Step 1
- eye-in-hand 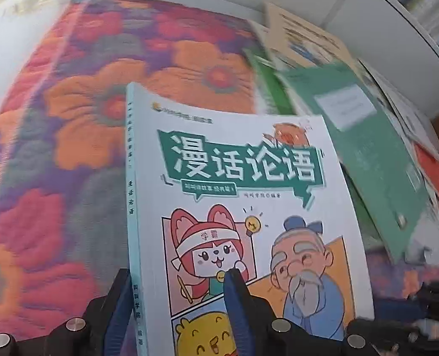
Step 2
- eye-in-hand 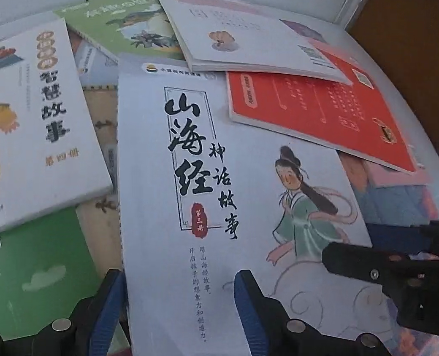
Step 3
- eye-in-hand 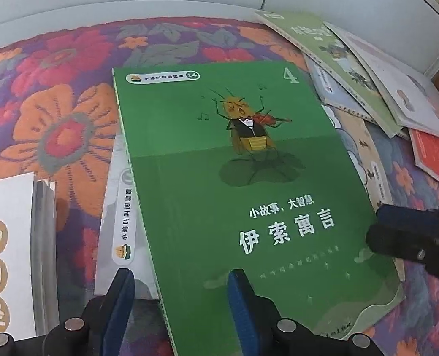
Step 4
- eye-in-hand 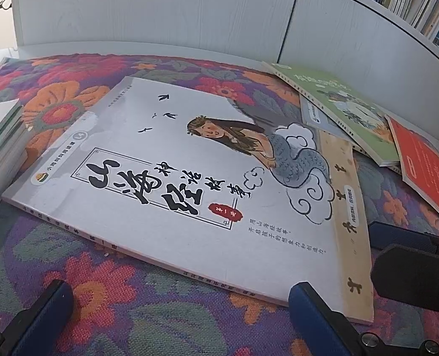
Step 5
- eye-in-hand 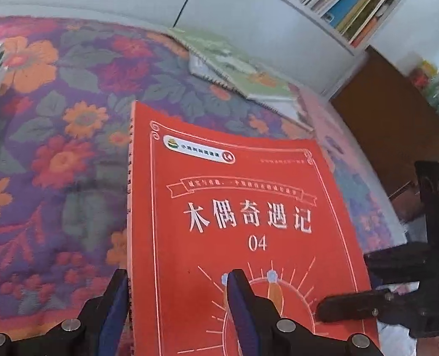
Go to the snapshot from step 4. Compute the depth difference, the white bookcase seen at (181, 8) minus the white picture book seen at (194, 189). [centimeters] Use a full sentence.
The depth offset of the white bookcase seen at (181, 8) relative to the white picture book seen at (194, 189) is 20.0 cm.
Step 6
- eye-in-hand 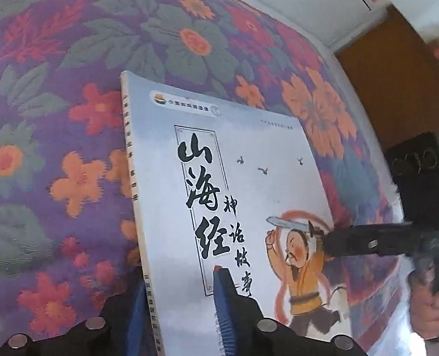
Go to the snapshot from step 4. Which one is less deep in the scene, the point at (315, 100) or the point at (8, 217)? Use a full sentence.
Depth-wise, of the point at (315, 100) and the point at (8, 217), the nearer is the point at (8, 217).
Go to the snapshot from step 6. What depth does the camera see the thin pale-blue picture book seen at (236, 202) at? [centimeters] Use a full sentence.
From where the picture was taken, the thin pale-blue picture book seen at (236, 202) is about 15.7 cm away.
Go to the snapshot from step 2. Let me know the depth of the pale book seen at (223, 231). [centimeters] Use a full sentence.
The depth at the pale book seen at (223, 231) is 13.7 cm.
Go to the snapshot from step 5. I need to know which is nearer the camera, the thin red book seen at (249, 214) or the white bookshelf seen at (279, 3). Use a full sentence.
Of the two, the thin red book seen at (249, 214) and the white bookshelf seen at (279, 3), the one nearest the camera is the thin red book.
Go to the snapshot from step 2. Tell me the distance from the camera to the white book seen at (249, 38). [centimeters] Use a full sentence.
The depth at the white book seen at (249, 38) is 21.5 cm.
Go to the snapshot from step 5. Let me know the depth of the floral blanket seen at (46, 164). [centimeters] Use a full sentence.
The floral blanket seen at (46, 164) lies at roughly 14.8 cm from the camera.
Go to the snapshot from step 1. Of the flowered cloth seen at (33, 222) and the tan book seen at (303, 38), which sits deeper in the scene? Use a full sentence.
Depth comparison of the flowered cloth seen at (33, 222) and the tan book seen at (303, 38): the farther is the tan book.
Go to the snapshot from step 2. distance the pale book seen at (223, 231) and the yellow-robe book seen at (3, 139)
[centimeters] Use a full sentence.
The straight-line distance between the pale book seen at (223, 231) and the yellow-robe book seen at (3, 139) is 14.9 cm.
